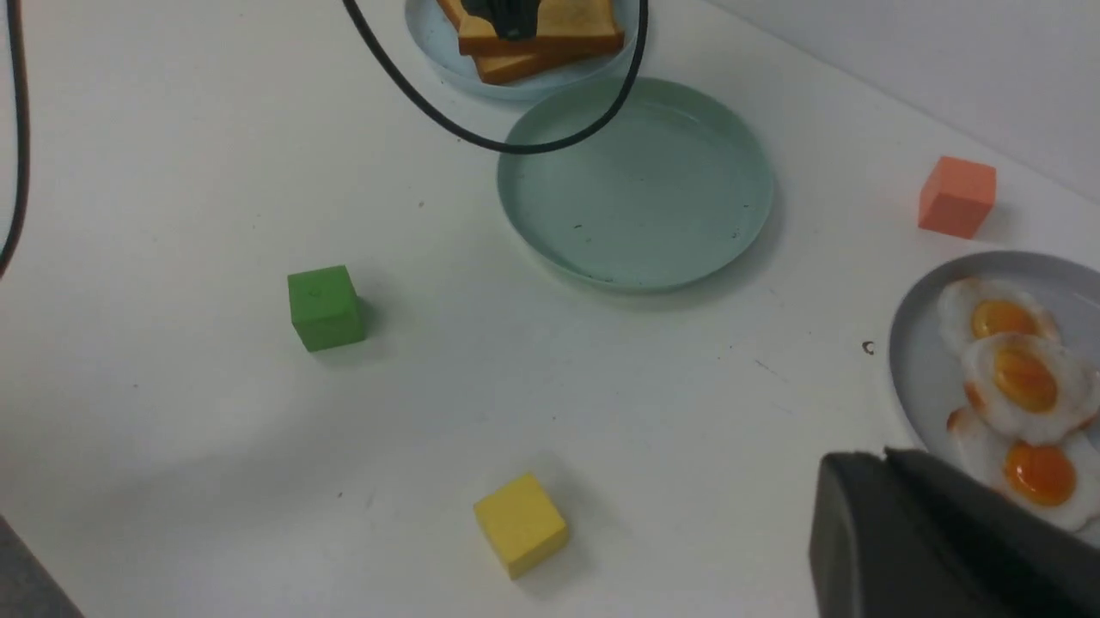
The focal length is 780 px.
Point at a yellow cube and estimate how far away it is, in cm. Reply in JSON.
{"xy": [521, 523], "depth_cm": 39.0}
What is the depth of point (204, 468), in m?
0.439
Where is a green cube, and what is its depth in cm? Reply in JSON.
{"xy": [324, 306], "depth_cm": 45.4}
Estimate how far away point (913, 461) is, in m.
0.103
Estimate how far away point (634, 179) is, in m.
0.548
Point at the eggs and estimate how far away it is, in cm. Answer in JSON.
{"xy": [1018, 377], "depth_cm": 44.6}
